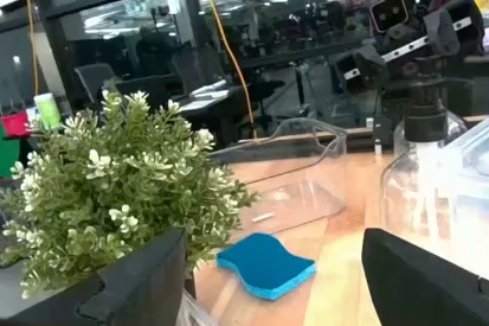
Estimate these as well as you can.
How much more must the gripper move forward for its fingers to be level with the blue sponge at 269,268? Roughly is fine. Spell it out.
Two hundred fifty-nine millimetres
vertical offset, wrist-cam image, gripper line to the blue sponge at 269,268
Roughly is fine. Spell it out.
Down by one hundred seventy-eight millimetres
